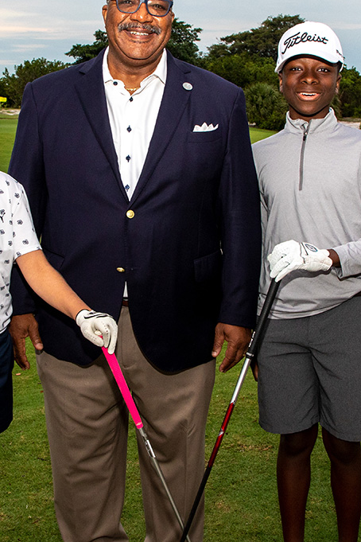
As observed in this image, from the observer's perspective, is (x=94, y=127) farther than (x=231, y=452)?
No

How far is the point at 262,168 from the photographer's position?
3109 mm

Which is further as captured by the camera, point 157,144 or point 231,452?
point 231,452

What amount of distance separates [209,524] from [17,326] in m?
1.34

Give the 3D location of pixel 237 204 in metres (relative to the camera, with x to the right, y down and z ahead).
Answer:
(0.21, -0.25, 2.96)

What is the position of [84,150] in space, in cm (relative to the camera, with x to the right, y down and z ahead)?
(-36, -45, 291)

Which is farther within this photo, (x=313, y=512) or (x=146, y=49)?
(x=313, y=512)

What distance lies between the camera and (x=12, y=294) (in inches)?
119

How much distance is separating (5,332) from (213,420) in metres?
2.44

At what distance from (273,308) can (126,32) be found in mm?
1172

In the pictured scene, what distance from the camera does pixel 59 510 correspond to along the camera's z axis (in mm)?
3256

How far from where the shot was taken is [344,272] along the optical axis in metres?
2.83

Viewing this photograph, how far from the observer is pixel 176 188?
2898mm

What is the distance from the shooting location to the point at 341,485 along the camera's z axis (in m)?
3.15

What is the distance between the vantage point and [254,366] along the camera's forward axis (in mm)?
3218

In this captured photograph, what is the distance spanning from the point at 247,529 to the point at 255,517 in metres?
0.12

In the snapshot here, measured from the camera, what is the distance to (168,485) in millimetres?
3237

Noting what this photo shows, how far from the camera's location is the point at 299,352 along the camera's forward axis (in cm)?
307

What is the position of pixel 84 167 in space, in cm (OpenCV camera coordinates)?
(-35, -38, 291)

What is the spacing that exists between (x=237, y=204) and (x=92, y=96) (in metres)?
0.68

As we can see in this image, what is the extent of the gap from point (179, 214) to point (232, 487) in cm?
167
